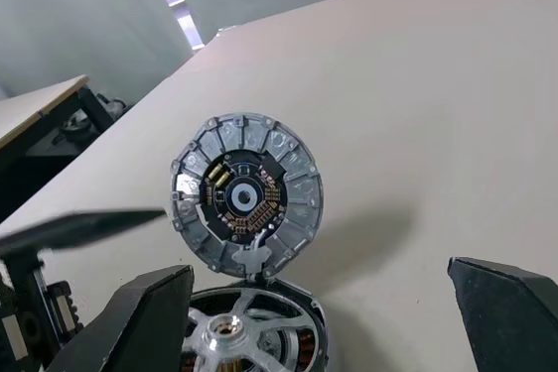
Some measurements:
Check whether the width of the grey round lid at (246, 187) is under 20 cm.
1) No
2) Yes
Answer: 2
